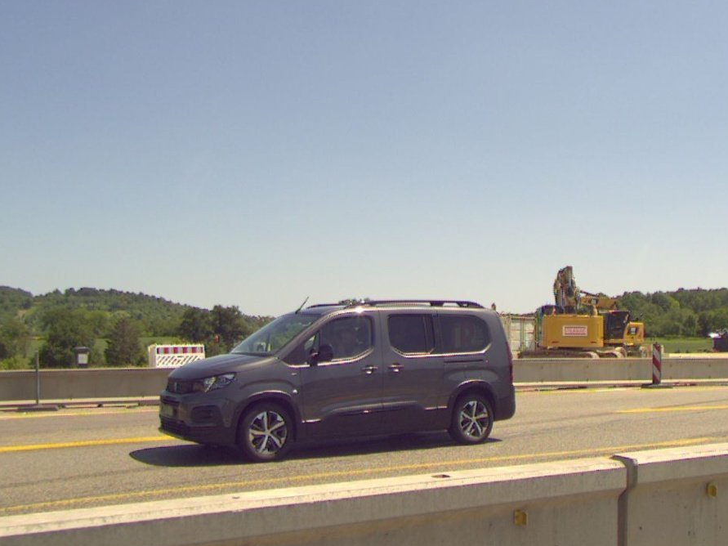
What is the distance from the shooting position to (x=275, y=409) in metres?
9.15

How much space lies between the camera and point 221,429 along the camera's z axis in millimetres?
9107

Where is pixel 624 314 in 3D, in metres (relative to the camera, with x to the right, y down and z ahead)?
(16.15, 2.45, 49.81)

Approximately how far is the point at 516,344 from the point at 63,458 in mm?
6008

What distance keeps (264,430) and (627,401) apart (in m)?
9.25

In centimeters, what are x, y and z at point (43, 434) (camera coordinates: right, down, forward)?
(-424, 206, 1054)

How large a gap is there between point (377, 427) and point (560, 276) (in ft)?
114

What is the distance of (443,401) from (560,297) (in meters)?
32.7

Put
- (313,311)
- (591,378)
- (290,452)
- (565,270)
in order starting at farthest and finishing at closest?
(565,270) → (591,378) → (313,311) → (290,452)

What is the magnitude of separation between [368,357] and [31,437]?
14.8 ft

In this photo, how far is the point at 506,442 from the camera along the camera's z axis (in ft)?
32.9

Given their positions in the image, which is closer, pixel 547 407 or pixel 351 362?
pixel 351 362

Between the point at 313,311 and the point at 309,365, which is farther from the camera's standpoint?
the point at 313,311

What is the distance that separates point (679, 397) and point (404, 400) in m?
9.08

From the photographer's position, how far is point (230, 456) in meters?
9.09

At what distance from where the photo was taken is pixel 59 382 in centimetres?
1715

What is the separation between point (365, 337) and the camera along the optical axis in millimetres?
10263

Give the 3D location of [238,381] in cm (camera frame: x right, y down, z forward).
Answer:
(-144, 119, 915)

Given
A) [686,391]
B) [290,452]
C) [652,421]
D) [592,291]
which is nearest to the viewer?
[290,452]

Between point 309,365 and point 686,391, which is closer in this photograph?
point 309,365

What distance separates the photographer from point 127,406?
15.5 m

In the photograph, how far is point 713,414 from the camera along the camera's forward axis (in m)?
13.3

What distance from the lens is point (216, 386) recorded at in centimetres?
909
